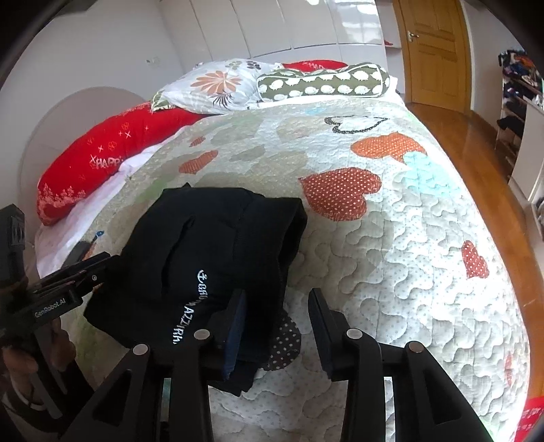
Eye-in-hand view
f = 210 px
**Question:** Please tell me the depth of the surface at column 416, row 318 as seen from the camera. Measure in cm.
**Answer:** Estimated at 11.9 cm.

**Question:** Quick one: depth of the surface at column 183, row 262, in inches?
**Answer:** Somewhere near 6.1 in.

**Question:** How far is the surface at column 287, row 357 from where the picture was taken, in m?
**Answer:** Roughly 0.129 m.

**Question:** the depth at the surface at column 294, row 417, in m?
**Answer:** I'd estimate 0.099 m.

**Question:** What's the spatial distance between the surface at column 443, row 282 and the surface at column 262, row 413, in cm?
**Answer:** The distance is about 16.9 cm.

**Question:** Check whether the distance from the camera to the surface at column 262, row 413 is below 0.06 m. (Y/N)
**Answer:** N

